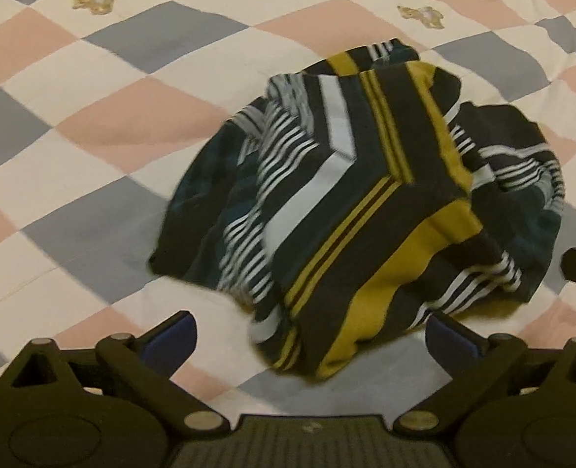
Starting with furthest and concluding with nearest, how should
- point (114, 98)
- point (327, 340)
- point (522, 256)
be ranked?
point (114, 98), point (522, 256), point (327, 340)

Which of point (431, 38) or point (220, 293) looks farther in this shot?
point (431, 38)

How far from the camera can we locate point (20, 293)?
1.005 ft

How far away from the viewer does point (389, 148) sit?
0.907ft

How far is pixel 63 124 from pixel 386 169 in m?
0.370

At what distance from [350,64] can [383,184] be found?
7.89 inches

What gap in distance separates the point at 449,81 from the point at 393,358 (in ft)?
0.856

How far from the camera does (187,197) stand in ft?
1.113

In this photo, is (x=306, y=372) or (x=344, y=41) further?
(x=344, y=41)

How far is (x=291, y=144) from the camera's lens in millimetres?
295

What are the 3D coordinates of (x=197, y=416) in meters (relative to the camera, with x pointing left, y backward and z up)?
(0.018, -0.064, -0.035)

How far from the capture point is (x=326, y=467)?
0.050m

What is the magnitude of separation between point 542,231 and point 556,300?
0.309ft

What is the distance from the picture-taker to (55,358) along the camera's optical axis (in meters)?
0.077

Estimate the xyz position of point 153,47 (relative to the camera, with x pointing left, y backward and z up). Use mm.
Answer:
(174, -401, 233)

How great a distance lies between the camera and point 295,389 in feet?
1.006

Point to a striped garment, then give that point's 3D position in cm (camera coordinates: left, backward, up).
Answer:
(359, 202), at (-5.3, -27.0, 2.3)

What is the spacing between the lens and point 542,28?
46.5 cm
